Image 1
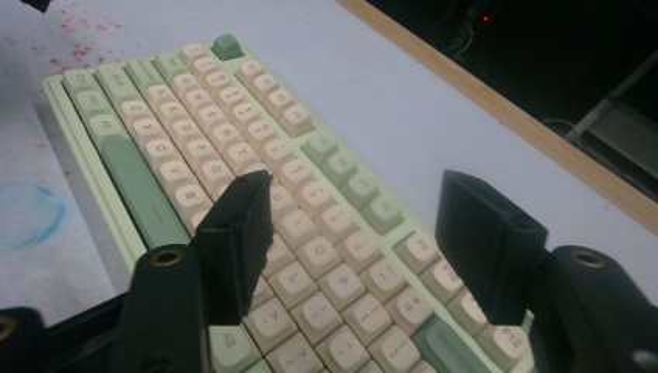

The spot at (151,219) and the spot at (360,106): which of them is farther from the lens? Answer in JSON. {"answer": "spot at (360,106)"}
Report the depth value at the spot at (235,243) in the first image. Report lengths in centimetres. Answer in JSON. {"answer_cm": 7}
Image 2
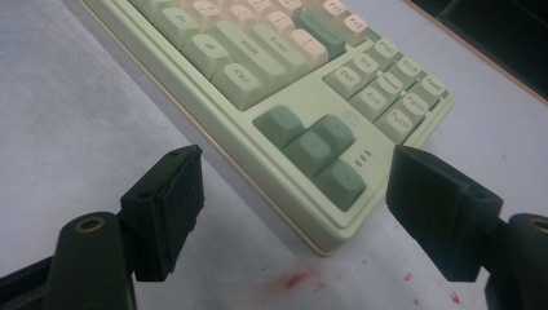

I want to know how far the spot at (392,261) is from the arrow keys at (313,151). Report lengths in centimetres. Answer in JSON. {"answer_cm": 7}
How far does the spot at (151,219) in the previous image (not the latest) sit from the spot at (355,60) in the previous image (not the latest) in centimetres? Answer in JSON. {"answer_cm": 28}
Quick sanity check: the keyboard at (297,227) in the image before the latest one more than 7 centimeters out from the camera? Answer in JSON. {"answer": true}
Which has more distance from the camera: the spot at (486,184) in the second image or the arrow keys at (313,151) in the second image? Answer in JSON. {"answer": "spot at (486,184) in the second image"}
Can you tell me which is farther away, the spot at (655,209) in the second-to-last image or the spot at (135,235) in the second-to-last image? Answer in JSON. {"answer": "spot at (655,209) in the second-to-last image"}
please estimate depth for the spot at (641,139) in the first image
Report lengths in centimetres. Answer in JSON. {"answer_cm": 120}
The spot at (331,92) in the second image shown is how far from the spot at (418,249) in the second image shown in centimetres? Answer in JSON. {"answer_cm": 10}
